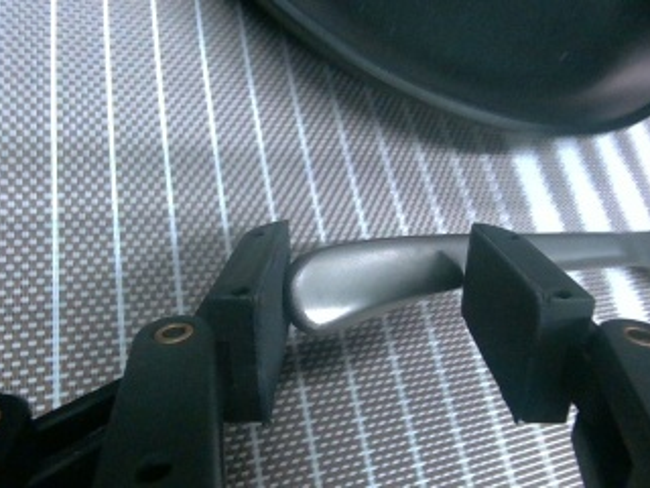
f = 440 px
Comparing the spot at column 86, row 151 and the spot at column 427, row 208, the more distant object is the spot at column 427, row 208.
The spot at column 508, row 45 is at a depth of 6.4 inches.
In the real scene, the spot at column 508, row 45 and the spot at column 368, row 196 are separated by 3.5 inches, point to point.
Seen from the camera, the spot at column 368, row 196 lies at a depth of 5.1 inches.
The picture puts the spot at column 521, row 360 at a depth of 3.0 inches.
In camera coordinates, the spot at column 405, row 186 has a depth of 5.3 inches.
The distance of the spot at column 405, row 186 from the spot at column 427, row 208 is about 0.4 inches.
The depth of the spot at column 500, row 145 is 6.1 inches.
